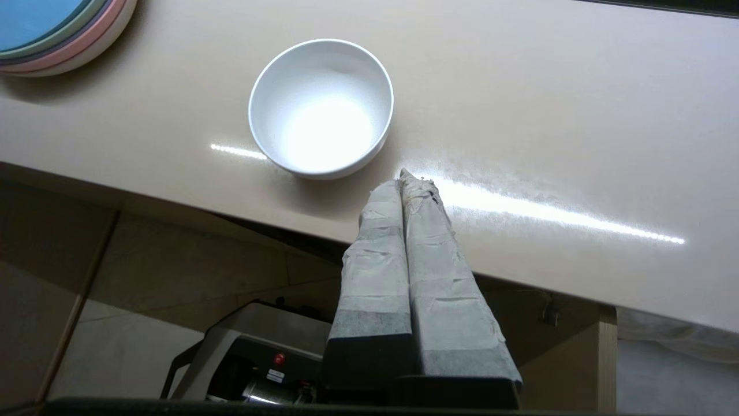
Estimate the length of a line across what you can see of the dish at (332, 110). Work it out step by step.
Real size ~ 11.4 cm
Edge pixels: (251, 90), (388, 125)
Size in the image = sqrt((388 - 251)**2 + (125 - 90)**2) = 141 px
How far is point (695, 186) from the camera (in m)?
0.308
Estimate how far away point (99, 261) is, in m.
1.355
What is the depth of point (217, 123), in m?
0.365
